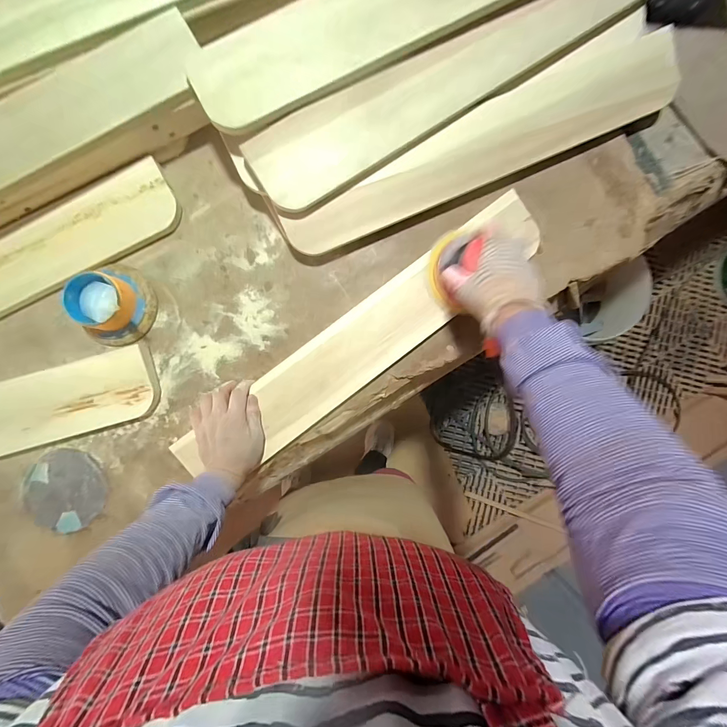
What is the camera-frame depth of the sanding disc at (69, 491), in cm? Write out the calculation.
Edges: (64, 447), (64, 535)
Physical size across the view ≈ 12.4 cm
Size in pixels = 535 - 447 = 88 px
Focal length ≈ 340 px
Depth = focal length × physical size / size in pixels = 340 × 12.4 / 88 = 47.9 cm
